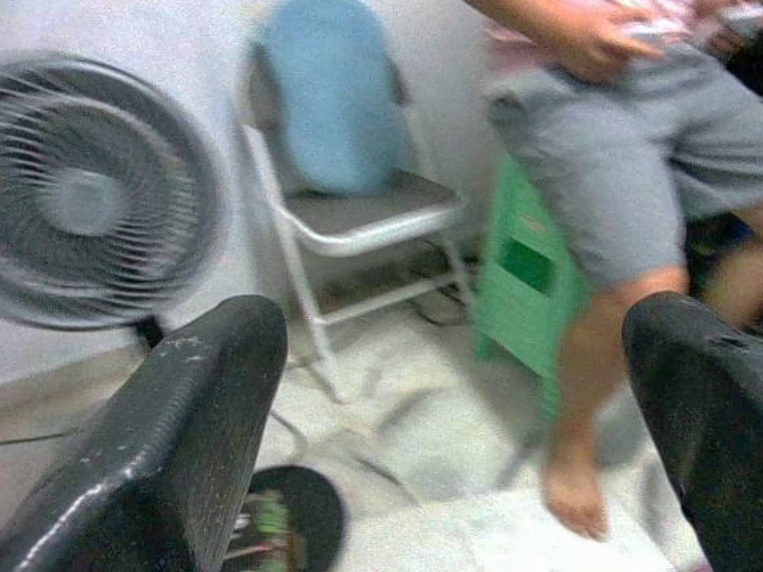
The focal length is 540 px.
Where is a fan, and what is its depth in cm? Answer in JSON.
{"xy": [108, 192], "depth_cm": 53.6}
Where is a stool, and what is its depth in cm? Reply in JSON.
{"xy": [534, 289], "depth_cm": 106.6}
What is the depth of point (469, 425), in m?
1.135
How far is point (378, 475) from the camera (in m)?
1.038
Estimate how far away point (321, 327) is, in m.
1.186
